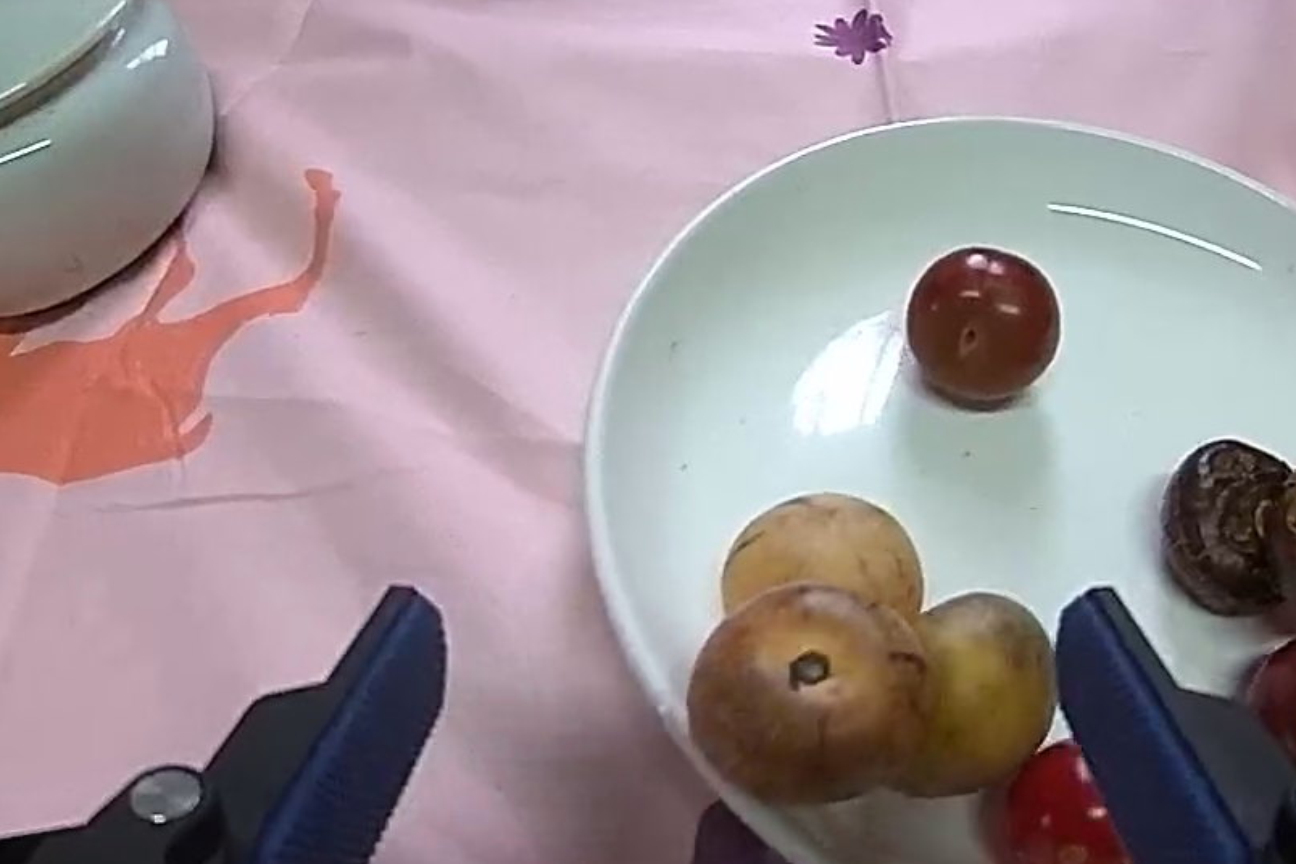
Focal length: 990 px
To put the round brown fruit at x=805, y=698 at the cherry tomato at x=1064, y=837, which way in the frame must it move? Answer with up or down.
down
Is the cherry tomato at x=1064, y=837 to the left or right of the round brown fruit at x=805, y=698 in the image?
right
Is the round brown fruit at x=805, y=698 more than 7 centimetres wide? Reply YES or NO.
NO
